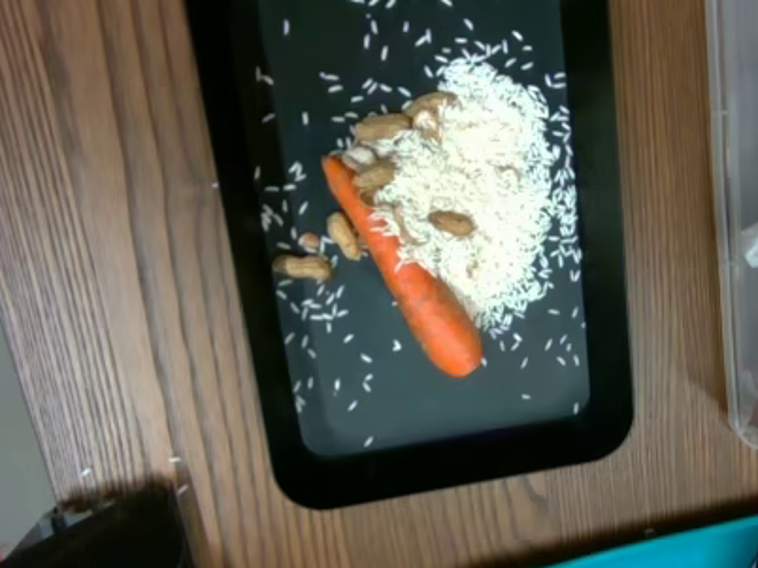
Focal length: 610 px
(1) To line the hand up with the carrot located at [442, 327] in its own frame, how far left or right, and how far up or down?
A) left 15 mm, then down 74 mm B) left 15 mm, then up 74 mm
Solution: A
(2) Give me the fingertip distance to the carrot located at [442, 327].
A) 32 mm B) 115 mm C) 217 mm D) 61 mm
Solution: C
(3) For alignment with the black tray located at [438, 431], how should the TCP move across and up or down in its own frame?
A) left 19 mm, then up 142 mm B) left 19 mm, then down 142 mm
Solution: B
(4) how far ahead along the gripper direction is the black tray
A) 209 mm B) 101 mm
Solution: A
